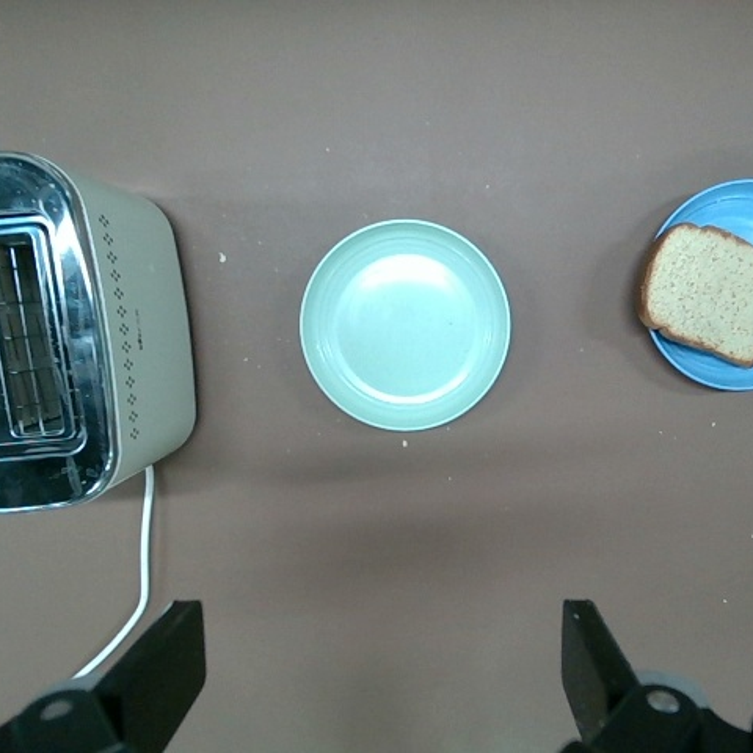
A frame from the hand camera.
**Question:** If this image were spun half a turn, would the gripper appear right of the silver toaster? Format: JSON
**Answer:** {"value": "no"}

**Question:** Which way should I slide the picture under the crop box to centre the silver toaster, left or right? Format: JSON
**Answer:** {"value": "right"}

